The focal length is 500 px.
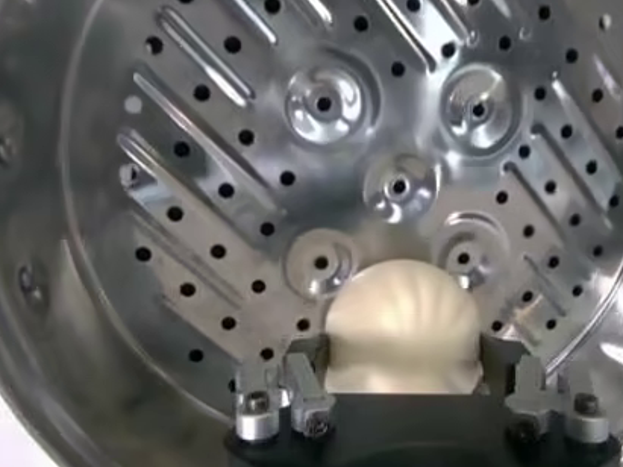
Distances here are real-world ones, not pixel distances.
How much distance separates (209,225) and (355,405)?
0.108 metres

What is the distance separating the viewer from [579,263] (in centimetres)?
25.4

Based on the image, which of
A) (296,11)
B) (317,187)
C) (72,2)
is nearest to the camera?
(72,2)

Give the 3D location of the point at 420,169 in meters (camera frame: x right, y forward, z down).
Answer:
(0.051, 0.228, -0.030)

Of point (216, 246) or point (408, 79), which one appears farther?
point (216, 246)

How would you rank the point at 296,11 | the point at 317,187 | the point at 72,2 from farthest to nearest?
the point at 317,187 → the point at 296,11 → the point at 72,2

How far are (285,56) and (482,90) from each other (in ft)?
0.296

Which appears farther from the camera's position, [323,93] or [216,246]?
[216,246]

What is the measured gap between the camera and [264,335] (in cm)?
24.6

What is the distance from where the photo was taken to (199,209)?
8.92 inches

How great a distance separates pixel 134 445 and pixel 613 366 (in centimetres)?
21.8

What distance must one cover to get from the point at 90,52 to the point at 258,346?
14.4 cm

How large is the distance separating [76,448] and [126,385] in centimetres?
4.3

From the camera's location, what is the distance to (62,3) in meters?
0.170

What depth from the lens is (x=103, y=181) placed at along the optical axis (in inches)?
8.40

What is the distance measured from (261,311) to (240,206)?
52mm

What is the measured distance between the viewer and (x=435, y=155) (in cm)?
22.7

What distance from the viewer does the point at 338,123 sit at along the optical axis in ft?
0.718

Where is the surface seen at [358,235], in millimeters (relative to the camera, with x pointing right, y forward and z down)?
(23, 235, 1)

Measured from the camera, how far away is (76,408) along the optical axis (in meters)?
0.179

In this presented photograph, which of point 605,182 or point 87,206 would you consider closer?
point 87,206

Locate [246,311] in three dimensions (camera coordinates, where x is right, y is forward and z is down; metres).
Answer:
(-0.030, 0.242, 0.037)

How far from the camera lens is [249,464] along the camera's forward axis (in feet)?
0.443
